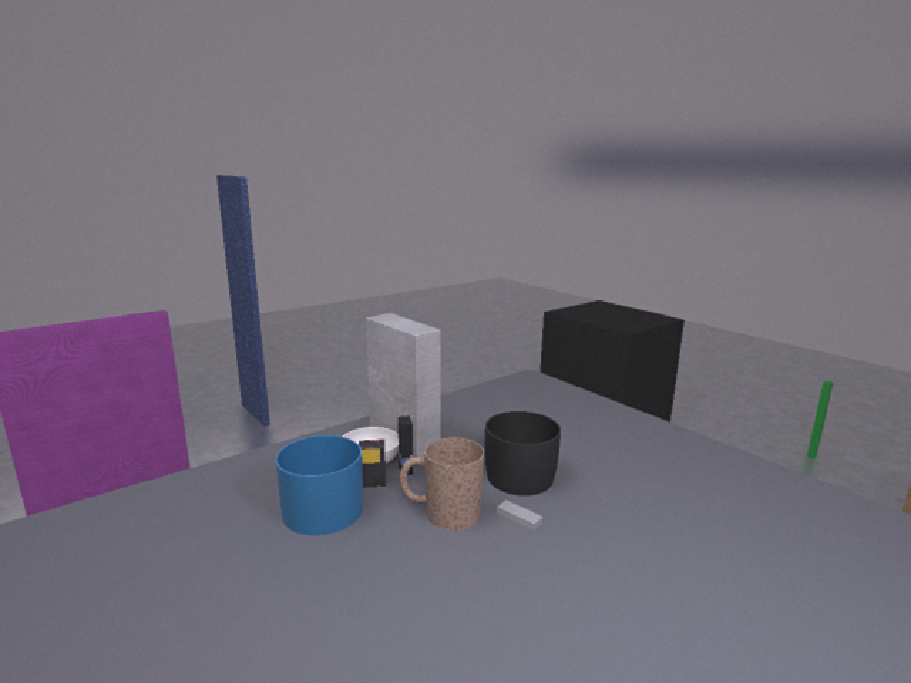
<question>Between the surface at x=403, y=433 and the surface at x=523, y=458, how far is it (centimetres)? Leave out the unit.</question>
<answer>19</answer>
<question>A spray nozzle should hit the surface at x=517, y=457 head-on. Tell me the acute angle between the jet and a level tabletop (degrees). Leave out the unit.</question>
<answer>1</answer>
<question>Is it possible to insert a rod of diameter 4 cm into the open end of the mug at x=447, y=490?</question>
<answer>Yep.</answer>
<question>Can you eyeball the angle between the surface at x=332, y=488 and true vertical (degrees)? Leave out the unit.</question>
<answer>1</answer>
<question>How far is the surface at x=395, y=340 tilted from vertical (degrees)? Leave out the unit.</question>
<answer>0</answer>
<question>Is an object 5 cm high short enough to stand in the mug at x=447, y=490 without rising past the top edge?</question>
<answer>Yep.</answer>
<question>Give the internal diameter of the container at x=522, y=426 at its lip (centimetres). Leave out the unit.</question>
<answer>11</answer>
